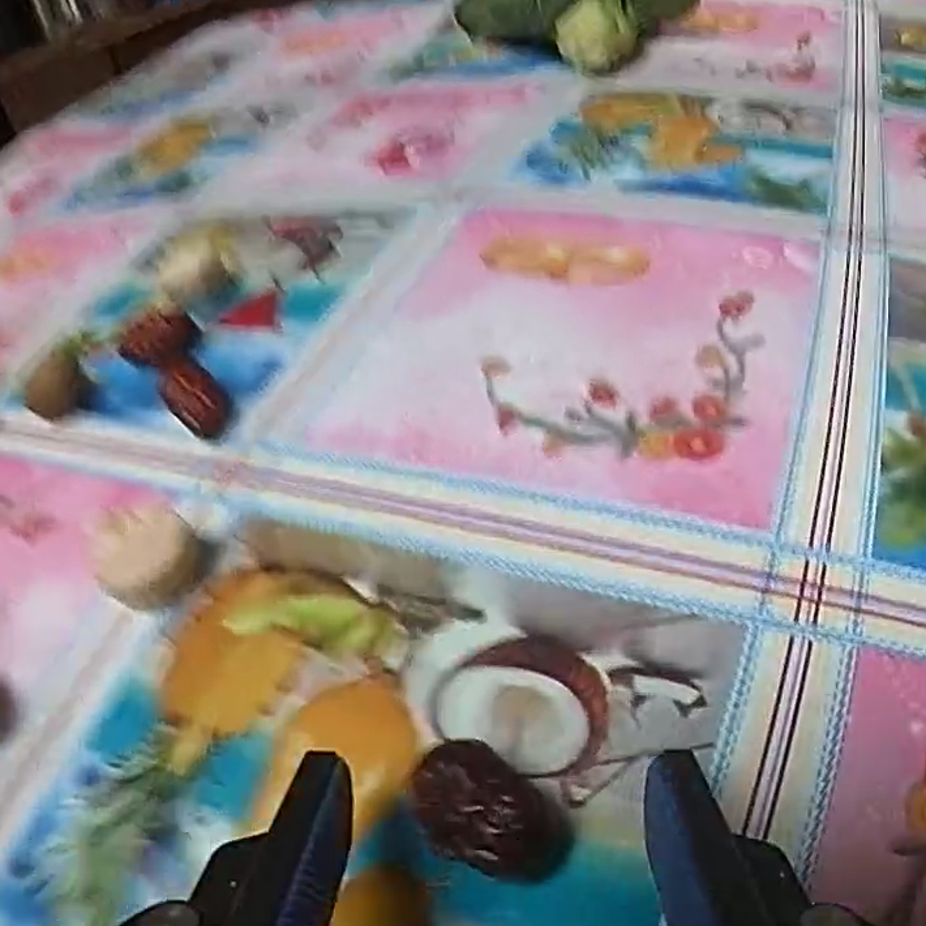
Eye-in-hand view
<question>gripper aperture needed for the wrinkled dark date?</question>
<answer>Approx. 1.9 cm.</answer>
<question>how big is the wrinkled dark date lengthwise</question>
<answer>Approx. 2.9 cm.</answer>
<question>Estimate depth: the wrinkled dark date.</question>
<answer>Approx. 12.5 cm.</answer>
